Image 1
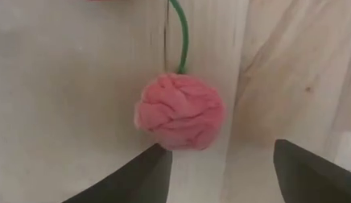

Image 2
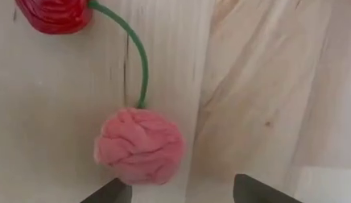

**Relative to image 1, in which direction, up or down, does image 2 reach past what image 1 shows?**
up

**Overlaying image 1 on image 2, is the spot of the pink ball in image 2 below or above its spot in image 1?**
below

